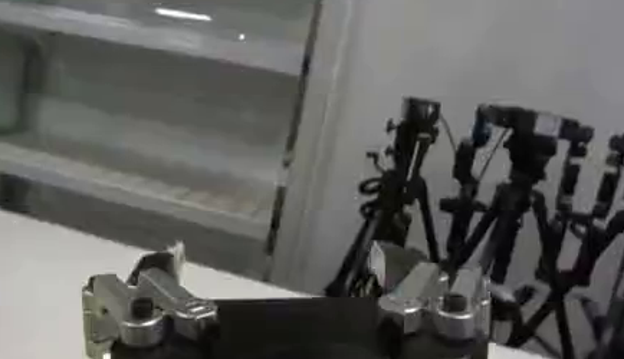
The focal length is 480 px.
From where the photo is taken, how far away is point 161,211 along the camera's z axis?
103.6cm

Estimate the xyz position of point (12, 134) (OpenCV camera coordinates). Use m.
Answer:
(-0.917, -0.137, 1.371)

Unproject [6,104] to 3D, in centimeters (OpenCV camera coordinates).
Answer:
(-92.4, -22.7, 135.0)

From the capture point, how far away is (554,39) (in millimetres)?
1459

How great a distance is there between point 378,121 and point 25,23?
1011 mm

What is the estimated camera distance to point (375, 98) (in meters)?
1.50

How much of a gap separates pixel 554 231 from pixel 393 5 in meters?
0.79

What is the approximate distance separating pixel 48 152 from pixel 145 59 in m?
0.39

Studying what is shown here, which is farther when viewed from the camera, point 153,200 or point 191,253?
point 191,253

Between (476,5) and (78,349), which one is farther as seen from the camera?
(476,5)

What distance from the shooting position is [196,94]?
138.4 centimetres

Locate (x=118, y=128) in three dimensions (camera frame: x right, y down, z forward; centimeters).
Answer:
(-60.1, -15.8, 142.5)

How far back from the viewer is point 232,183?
131.7 centimetres

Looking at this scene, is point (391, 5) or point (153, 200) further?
point (391, 5)

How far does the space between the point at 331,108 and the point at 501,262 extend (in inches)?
25.76

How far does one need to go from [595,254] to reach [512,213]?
10.56 inches

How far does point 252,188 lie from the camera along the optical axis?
4.296 ft

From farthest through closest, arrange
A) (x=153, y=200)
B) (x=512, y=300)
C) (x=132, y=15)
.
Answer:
(x=132, y=15), (x=512, y=300), (x=153, y=200)

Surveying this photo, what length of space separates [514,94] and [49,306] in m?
1.42

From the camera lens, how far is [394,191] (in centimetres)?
105.5

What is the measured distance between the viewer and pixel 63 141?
1.40 metres

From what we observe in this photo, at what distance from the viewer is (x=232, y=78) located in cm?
136.7

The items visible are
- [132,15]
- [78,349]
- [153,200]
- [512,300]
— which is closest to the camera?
[78,349]
